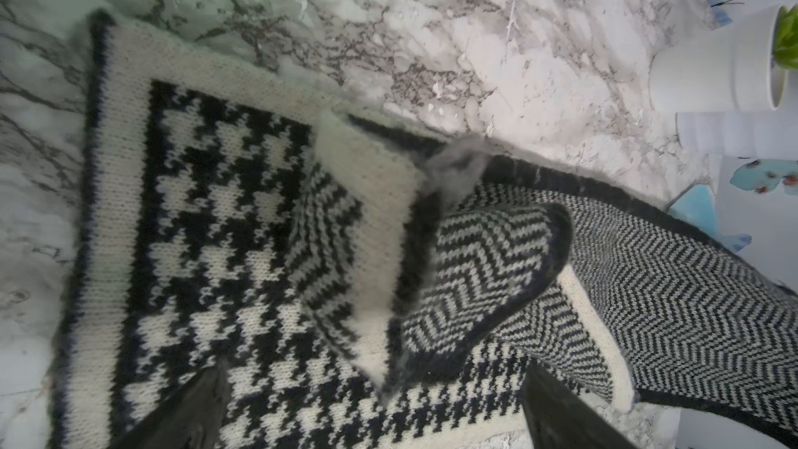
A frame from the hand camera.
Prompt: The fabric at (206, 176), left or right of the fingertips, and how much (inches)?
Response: left 2.7 inches

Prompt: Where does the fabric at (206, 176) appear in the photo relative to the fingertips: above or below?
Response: above

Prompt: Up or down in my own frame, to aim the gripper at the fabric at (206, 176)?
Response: up

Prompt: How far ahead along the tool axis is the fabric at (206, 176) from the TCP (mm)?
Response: approx. 58 millimeters

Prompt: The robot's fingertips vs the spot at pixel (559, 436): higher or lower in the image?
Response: higher

